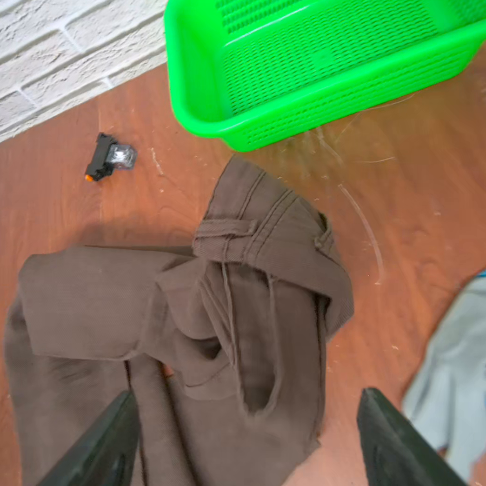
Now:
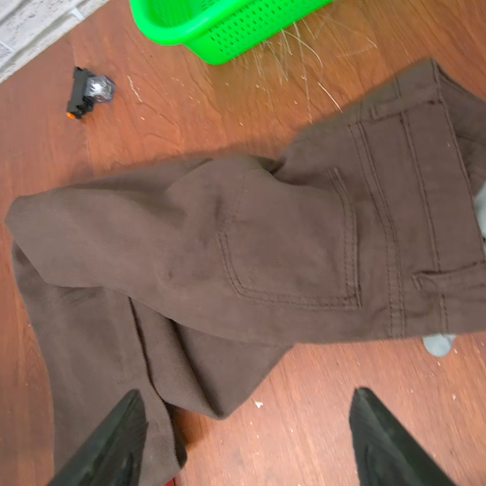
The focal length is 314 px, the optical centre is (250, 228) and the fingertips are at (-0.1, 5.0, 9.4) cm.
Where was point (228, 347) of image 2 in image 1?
[235, 452]
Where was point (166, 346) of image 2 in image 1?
[166, 445]
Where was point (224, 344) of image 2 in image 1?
[231, 448]
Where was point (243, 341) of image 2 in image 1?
[252, 448]
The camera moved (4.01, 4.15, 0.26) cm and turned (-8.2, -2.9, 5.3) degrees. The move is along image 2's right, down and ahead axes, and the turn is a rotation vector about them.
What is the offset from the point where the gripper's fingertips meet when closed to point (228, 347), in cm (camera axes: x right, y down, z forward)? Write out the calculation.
In image 1: (235, 452)
Lens distortion: small, but non-square pixels can throw off triangulation
Estimated depth ≈ 31.9 cm
Right of the camera ≈ -2.3 cm
Down from the camera ≈ 11.4 cm
From the fingertips = (right, down, depth) − fingertips = (-2.3, 11.4, 31.9) − (-0.1, 5.0, 9.4) = (-2.2, 6.4, 22.5) cm
Would closing now pinch that exact spot? no
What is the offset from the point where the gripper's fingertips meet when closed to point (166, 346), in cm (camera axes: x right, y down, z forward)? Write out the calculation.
In image 1: (166, 445)
Lens distortion: small, but non-square pixels can throw off triangulation
Estimated depth ≈ 33.5 cm
Right of the camera ≈ -9.0 cm
Down from the camera ≈ 11.8 cm
From the fingertips = (right, down, depth) − fingertips = (-9.0, 11.8, 33.5) − (-0.1, 5.0, 9.4) = (-8.9, 6.8, 24.1) cm
Would closing now pinch that exact spot? no
